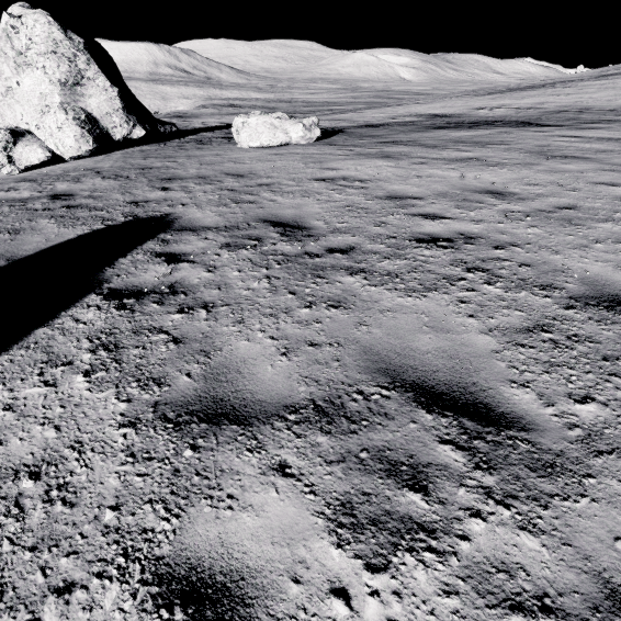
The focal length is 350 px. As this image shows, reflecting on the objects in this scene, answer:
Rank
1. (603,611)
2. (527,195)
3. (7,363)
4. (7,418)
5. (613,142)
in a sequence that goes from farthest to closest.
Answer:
1. (613,142)
2. (527,195)
3. (7,363)
4. (7,418)
5. (603,611)

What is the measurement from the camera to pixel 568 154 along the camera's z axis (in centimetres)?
944

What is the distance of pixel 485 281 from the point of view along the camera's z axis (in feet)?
13.4

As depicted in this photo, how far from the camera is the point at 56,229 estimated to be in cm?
584

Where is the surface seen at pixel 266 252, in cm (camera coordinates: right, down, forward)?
(-63, -80, 489)

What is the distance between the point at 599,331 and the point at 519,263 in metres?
1.38

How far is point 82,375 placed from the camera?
2831mm

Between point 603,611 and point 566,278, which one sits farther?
point 566,278

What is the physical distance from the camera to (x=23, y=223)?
6180 millimetres

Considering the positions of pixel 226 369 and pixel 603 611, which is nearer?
pixel 603 611

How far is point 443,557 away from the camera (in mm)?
1751

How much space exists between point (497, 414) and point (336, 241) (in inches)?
131

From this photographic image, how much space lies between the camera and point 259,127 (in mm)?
12888

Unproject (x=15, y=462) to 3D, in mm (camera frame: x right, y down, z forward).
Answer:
(-1905, 982, 2191)

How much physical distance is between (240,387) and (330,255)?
8.57 feet

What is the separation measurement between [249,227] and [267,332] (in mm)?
2975

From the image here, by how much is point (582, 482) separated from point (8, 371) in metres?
4.24

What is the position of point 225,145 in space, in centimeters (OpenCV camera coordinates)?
(-362, -698, 1480)

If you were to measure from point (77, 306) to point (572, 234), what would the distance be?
6.48 meters

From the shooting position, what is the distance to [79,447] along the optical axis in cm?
228

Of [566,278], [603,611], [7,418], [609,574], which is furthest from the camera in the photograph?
[566,278]

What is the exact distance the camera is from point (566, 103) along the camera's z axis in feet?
61.0
